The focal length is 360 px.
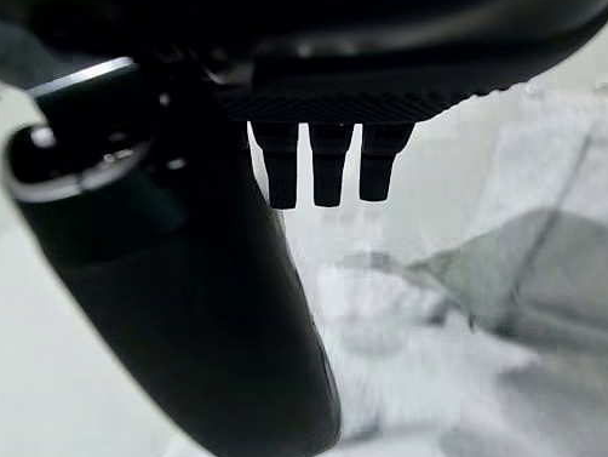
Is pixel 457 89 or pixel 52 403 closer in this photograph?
pixel 457 89

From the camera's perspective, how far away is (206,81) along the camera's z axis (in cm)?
6.3

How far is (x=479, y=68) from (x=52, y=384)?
20.63 inches

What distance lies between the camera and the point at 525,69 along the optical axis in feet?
0.223

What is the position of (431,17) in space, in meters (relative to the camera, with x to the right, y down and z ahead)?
(0.020, -0.032, 0.056)

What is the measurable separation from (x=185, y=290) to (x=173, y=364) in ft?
0.068

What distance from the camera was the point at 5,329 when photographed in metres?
0.508

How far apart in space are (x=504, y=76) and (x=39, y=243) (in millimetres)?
88

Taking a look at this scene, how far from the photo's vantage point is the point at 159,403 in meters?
0.087

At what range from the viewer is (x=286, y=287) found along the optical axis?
8.2 cm

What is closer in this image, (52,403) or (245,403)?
(245,403)

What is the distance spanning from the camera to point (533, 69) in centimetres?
6.9

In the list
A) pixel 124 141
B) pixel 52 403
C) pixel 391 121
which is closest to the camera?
pixel 124 141

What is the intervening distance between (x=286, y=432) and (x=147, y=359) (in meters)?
0.044

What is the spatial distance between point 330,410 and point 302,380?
2.04 inches

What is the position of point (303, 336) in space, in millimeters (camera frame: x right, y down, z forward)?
(0, 27, 90)

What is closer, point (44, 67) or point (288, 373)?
point (44, 67)

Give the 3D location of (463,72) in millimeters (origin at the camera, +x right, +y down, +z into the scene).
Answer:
(29, -28, 66)

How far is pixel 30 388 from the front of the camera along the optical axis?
0.438 metres

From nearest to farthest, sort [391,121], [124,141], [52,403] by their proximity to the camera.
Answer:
1. [124,141]
2. [391,121]
3. [52,403]

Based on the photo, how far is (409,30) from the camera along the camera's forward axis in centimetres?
5.8

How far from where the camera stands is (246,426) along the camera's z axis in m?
0.092

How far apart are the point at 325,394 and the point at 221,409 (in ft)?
0.114
